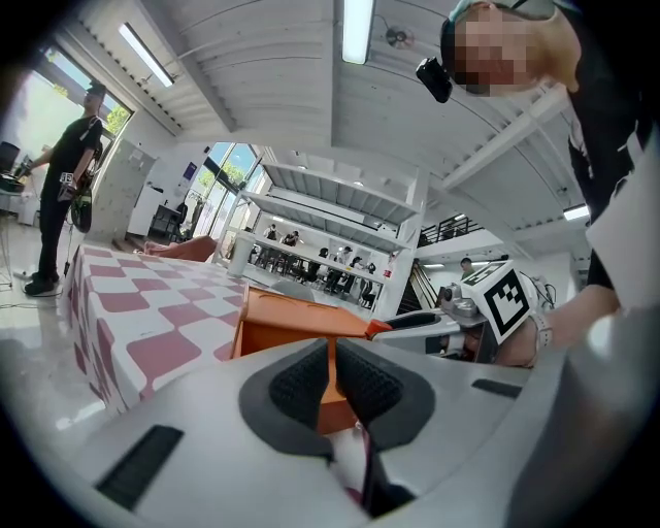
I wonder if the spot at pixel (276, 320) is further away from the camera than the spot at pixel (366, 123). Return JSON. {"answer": false}
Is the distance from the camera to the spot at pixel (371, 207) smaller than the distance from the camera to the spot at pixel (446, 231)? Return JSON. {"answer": true}
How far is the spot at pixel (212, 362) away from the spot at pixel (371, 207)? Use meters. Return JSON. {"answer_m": 2.05}
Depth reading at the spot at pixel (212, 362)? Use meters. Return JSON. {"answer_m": 0.15}
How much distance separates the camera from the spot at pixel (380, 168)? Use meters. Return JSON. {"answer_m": 2.08}
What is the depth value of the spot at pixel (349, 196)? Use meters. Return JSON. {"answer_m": 1.81}
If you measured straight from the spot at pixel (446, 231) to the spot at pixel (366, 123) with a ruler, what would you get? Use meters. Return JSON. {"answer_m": 4.85}
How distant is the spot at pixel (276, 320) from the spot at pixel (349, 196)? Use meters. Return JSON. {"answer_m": 1.86}
